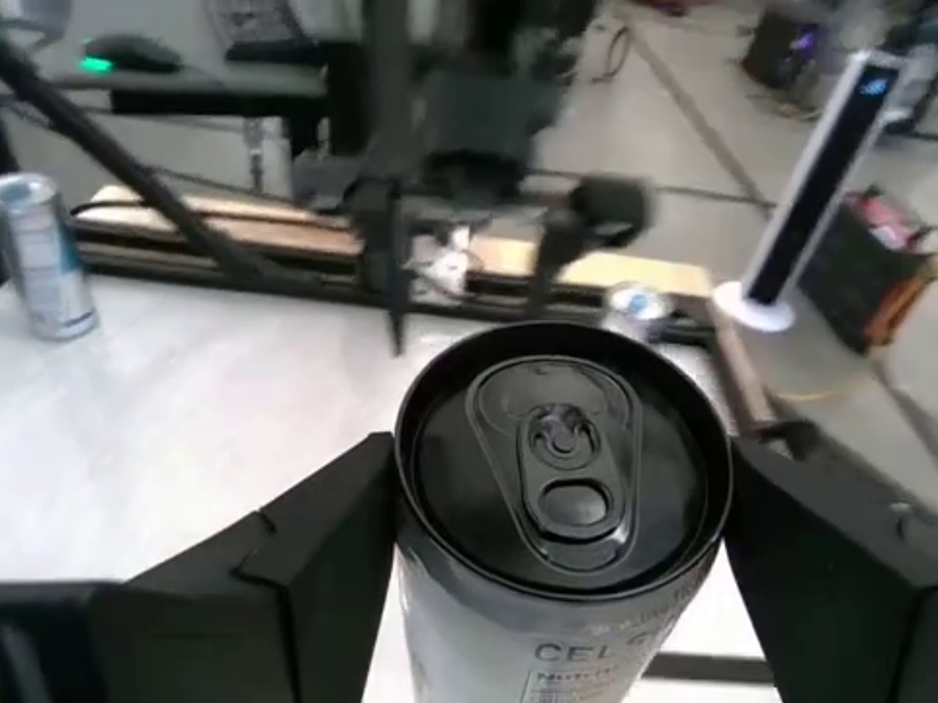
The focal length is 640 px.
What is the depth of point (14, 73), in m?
0.509
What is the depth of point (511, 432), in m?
0.102
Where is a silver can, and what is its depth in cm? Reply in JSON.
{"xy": [638, 303], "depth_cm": 51.7}
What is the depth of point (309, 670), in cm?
6.8
